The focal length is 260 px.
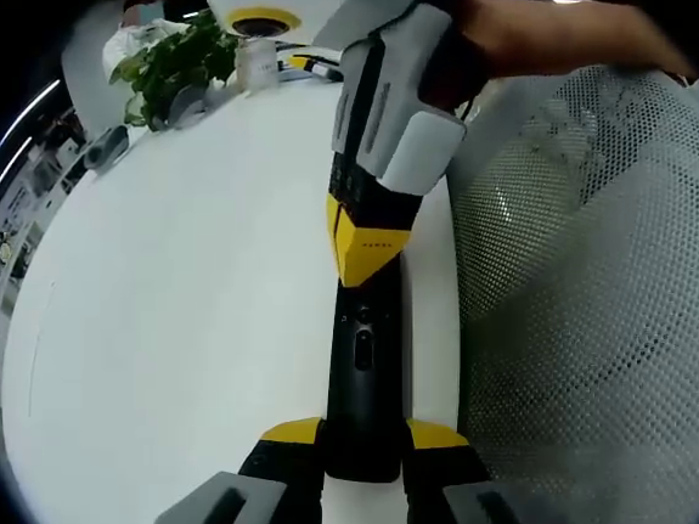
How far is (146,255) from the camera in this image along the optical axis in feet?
0.645

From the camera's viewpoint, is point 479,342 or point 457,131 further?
point 479,342

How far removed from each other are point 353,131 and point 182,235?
0.186 m

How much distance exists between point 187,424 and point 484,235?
0.234 m

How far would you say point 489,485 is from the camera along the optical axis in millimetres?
42

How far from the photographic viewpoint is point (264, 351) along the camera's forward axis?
13.9 cm

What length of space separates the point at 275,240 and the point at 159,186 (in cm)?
23.7

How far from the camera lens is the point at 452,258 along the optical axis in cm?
16.8

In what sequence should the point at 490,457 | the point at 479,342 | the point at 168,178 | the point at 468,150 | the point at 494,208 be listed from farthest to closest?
the point at 168,178 → the point at 468,150 → the point at 494,208 → the point at 479,342 → the point at 490,457

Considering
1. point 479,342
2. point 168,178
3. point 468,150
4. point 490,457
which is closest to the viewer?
point 490,457

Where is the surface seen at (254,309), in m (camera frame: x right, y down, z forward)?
(-0.062, 0.029, 0.156)

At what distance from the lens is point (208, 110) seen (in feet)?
1.450

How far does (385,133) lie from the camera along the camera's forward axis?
2.91 inches

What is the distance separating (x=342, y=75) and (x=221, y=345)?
0.510m

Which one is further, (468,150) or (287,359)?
(468,150)

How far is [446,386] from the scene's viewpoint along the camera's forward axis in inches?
4.73

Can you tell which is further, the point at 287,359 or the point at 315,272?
the point at 315,272

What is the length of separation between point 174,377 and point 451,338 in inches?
7.14

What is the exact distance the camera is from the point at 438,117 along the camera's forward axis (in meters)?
0.066

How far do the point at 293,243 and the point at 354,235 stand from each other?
0.091m

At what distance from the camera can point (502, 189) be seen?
5.97 inches

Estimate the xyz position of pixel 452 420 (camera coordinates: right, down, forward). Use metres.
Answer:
(0.054, 0.082, 0.109)

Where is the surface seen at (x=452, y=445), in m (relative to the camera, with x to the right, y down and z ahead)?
(0.035, 0.063, 0.067)
